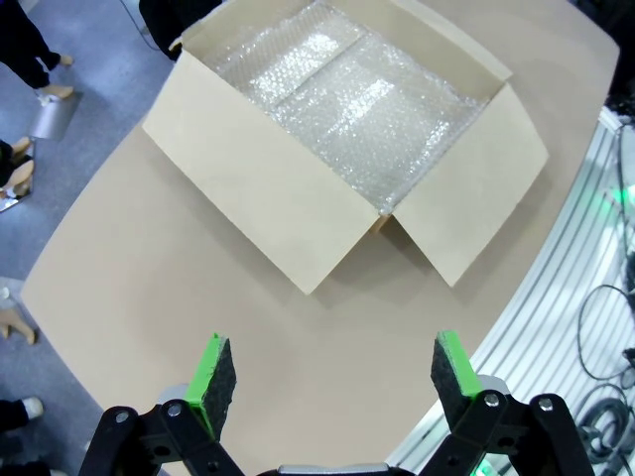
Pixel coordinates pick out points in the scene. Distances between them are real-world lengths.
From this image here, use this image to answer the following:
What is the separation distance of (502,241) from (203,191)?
0.41 m

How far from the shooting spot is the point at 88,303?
1.494 ft

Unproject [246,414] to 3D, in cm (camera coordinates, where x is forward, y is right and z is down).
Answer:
(42.7, -9.2, 22.2)

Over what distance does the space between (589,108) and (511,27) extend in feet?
0.70

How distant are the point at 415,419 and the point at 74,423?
1644mm

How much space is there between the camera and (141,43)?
5.303ft

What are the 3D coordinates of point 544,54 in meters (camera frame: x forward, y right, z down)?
(0.515, 0.428, -0.357)

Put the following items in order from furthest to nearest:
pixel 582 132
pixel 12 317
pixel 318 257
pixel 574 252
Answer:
1. pixel 12 317
2. pixel 574 252
3. pixel 582 132
4. pixel 318 257

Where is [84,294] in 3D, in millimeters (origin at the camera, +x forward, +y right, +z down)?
(458, -348, 76)

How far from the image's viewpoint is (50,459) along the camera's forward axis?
122.3 centimetres

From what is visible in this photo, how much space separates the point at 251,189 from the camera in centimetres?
40.7

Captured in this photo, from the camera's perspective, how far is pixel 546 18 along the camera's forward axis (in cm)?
53.4

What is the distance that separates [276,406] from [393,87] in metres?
0.48

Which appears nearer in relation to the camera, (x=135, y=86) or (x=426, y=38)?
(x=426, y=38)

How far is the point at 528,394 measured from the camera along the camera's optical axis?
54.2 centimetres

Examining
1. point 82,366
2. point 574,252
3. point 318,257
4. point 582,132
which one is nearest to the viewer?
point 318,257

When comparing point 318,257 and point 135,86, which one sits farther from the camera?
point 135,86

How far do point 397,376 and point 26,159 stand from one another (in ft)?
6.77

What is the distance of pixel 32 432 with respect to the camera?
1246mm

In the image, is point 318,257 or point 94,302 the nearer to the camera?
point 318,257

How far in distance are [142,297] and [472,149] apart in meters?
0.47

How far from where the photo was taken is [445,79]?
18.96 inches

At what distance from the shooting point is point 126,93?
1548 mm
